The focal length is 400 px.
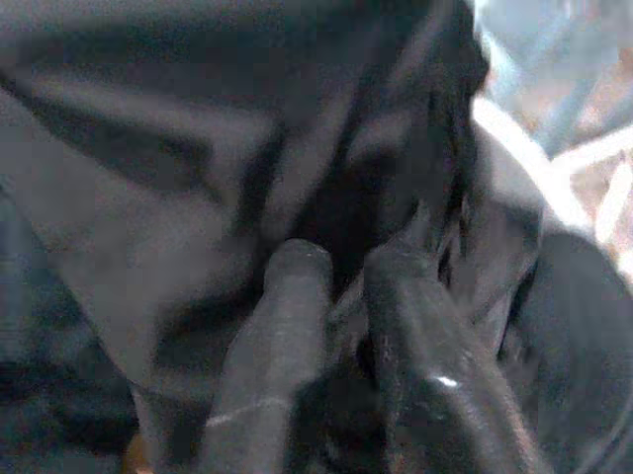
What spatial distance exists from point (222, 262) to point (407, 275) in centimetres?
6.5

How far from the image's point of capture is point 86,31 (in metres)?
0.085

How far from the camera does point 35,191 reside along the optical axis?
0.318ft

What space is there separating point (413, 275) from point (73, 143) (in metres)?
0.083

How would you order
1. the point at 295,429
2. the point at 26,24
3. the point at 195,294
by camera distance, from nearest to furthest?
the point at 295,429
the point at 26,24
the point at 195,294

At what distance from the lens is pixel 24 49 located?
0.084 m

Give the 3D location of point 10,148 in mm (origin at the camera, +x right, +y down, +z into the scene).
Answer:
(-73, -21, 93)

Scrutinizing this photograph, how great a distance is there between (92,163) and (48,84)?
1.9 centimetres

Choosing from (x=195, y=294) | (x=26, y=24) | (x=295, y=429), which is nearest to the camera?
(x=295, y=429)

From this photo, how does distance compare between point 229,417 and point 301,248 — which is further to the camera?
point 301,248

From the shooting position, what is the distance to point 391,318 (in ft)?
0.204

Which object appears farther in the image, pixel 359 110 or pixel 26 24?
pixel 359 110

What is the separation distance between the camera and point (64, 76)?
88mm

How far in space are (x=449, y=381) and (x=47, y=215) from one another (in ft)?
0.330

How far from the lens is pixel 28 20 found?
0.083 metres

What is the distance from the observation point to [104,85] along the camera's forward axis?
0.089 m

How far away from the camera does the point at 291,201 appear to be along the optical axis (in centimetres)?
13.1

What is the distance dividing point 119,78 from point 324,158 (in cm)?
6.5

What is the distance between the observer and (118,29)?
0.284ft

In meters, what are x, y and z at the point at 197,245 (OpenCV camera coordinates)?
(-0.037, 0.002, 0.121)

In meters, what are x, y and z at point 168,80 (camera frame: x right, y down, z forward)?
(-0.037, -0.039, 0.097)

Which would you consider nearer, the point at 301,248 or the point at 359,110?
the point at 301,248

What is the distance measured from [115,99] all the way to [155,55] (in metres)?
0.014
